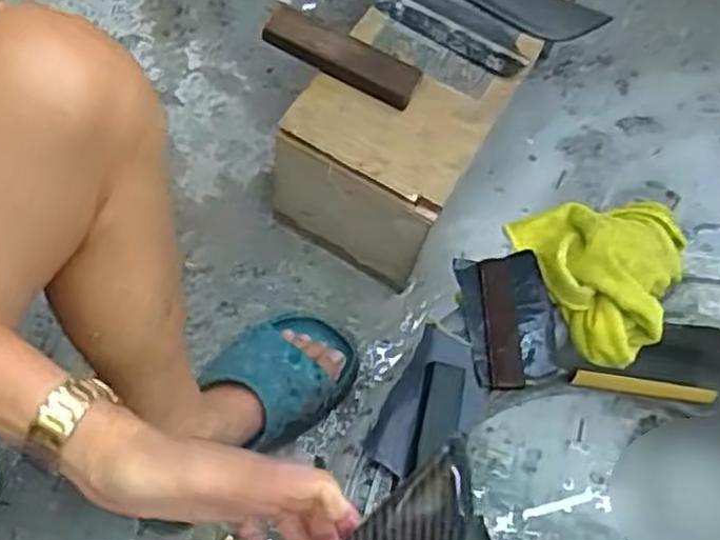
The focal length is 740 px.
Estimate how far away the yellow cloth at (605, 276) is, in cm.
59.0
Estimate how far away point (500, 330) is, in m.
0.572
